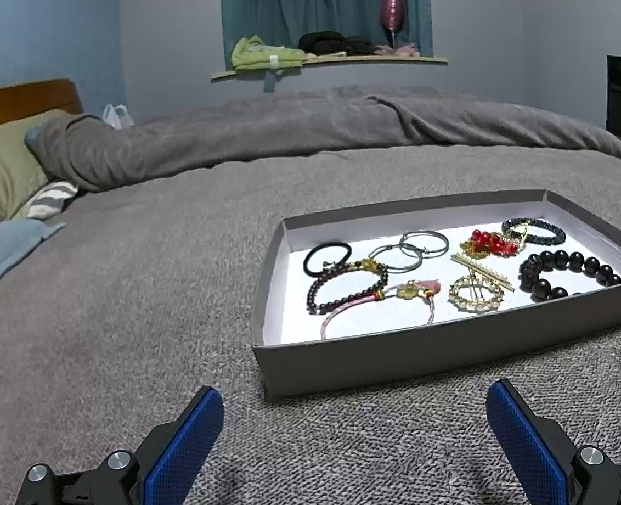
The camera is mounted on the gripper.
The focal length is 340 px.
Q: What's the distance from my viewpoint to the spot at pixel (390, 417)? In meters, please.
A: 0.141
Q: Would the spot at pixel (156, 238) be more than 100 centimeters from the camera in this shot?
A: no
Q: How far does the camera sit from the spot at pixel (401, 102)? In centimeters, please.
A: 76.0
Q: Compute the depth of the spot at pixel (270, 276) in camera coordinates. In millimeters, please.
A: 241
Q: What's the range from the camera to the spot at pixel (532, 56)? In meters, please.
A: 1.788
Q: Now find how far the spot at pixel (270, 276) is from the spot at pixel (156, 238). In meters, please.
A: 0.262
